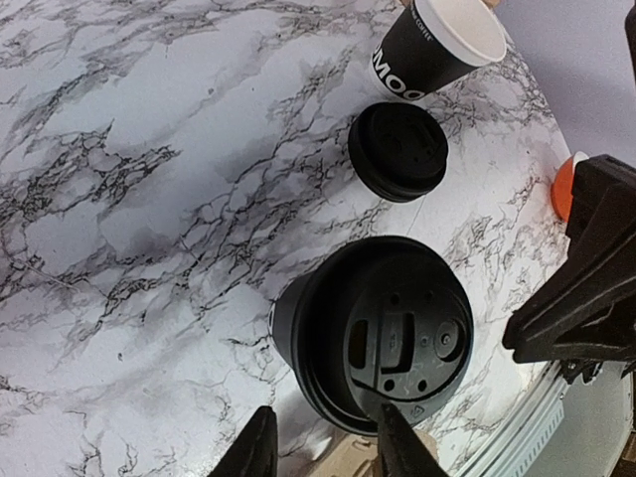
In a depth map where nearer surfaces are rendered brighter, which of the black cup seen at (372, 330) or the black lid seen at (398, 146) would appear darker?
Options: the black cup | the black lid
the black lid
First claim: the black cup is closer to the camera than the black lid. Second claim: the black lid is closer to the camera than the black cup. Which should be accepted, the first claim or the second claim?
Options: the first claim | the second claim
the first claim
